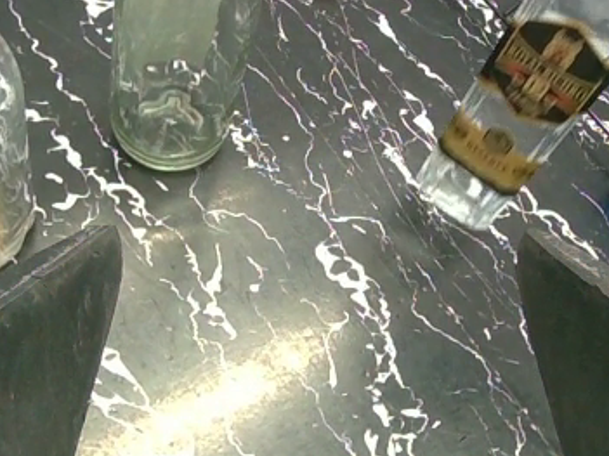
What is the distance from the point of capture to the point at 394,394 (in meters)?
0.43

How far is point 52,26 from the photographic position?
0.51 m

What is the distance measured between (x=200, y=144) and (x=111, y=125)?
0.236ft

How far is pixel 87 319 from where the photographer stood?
13.3 centimetres

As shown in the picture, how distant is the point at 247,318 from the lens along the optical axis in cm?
43.4

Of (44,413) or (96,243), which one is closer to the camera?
(44,413)

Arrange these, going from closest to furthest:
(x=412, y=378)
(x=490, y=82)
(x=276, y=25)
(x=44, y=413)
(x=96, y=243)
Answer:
(x=44, y=413), (x=96, y=243), (x=490, y=82), (x=412, y=378), (x=276, y=25)

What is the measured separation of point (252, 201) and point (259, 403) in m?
0.14

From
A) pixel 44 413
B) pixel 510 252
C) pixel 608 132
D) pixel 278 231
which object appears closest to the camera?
pixel 44 413

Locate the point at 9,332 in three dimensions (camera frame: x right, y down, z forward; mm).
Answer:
(-42, 15, 101)

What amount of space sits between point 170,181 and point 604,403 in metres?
0.39

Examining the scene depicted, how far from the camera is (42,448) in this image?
114mm

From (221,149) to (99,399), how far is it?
0.19 m

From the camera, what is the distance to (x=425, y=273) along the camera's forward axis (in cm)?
48.3

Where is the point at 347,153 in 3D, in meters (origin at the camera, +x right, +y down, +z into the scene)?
(0.033, -0.058, 0.518)

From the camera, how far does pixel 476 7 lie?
2.135ft

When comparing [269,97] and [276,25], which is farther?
[276,25]

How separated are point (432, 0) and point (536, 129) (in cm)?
29.4

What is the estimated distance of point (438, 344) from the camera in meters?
0.46

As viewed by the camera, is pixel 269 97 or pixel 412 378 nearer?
pixel 412 378

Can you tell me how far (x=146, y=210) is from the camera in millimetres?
453

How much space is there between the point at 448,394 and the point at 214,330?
6.10 inches

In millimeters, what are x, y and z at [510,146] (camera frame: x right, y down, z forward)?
(127, -50, 409)
